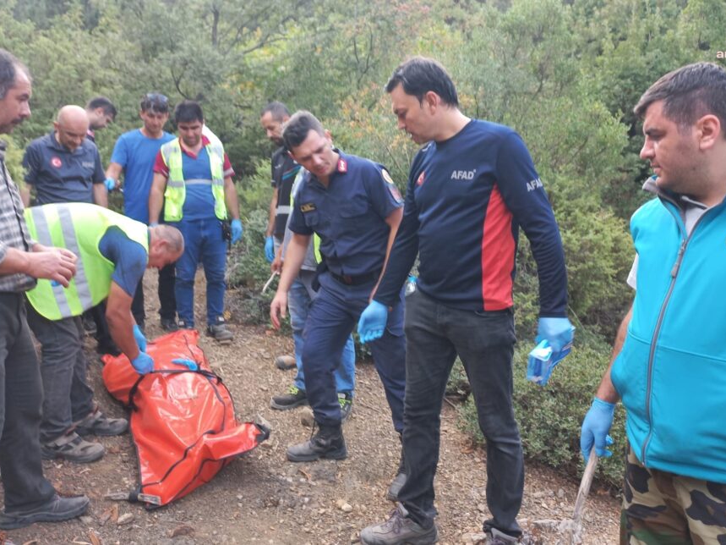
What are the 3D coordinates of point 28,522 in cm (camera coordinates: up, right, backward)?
(-111, -149, -293)

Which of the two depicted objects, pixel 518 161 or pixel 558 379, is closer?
pixel 518 161

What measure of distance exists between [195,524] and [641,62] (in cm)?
1389

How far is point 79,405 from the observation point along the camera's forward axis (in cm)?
374

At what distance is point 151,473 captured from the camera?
322cm

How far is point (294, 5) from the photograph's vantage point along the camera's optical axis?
11606mm

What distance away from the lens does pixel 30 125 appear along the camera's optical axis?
345 inches

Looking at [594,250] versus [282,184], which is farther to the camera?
[594,250]

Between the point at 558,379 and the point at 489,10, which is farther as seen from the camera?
the point at 489,10

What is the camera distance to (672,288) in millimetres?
1777

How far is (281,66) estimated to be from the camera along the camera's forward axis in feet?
35.6

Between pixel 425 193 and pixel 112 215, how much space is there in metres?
1.74

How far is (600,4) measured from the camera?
18.0 meters

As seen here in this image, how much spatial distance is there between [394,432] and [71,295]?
2.10 m

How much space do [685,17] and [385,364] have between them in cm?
1475

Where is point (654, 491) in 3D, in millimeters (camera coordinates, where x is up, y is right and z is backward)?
(-637, 850, -1907)

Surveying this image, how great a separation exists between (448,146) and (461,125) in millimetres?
107

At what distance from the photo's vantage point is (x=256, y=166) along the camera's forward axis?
935cm

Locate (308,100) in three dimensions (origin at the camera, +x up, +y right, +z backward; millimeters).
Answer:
(2747, -877, -10464)

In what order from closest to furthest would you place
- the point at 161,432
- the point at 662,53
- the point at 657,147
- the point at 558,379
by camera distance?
the point at 657,147
the point at 161,432
the point at 558,379
the point at 662,53

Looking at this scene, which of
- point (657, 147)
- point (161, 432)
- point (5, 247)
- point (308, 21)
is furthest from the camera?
point (308, 21)

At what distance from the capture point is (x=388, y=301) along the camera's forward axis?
305 centimetres

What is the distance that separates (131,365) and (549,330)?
95.4 inches
